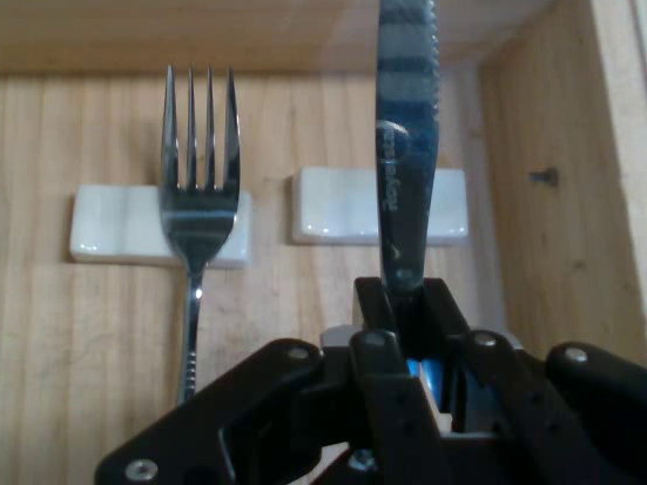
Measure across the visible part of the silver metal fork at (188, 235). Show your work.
Actual size ≈ 2.7 cm
Edges: (164, 234), (228, 237)
Size in the image = √((228 - 164)² + (237 - 234)²) = 64 px
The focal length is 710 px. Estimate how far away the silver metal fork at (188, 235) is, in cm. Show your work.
Depth = focal length · actual size / size in the image = 710 · 2.7 / 64 = 30.0 cm
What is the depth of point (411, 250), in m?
0.175
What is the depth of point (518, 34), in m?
0.301
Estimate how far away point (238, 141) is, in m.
0.303
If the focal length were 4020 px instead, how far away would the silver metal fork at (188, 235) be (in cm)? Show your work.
Depth = focal length · actual size / size in the image = 4020 · 2.7 / 64 = 169.6 cm
